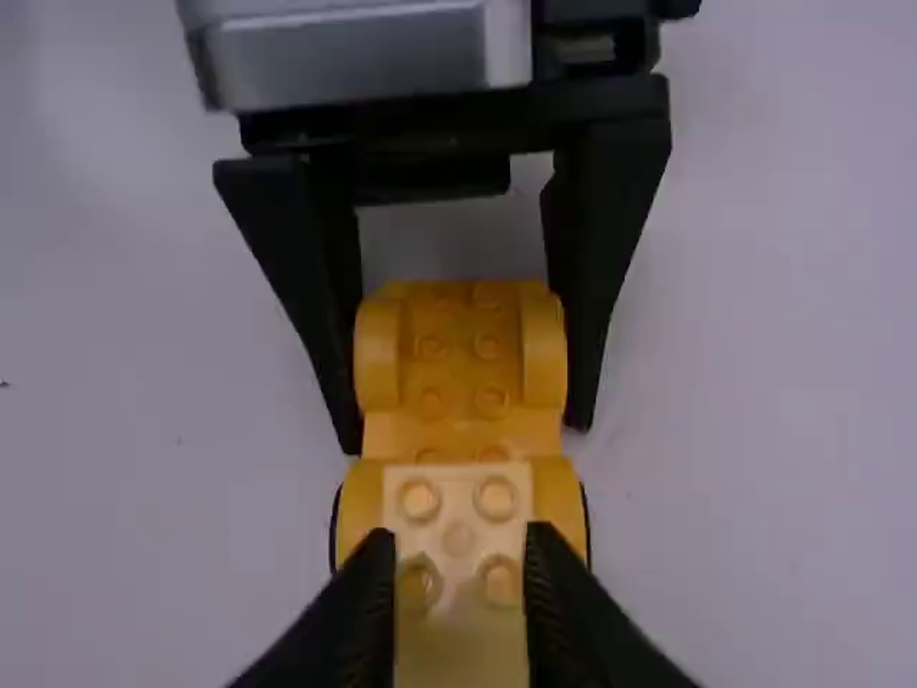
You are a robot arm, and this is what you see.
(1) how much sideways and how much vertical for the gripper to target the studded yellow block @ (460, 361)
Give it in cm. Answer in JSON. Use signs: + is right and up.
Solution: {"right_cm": -0.1, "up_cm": 0.4}
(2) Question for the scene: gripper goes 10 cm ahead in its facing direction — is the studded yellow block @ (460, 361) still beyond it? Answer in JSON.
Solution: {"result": false}
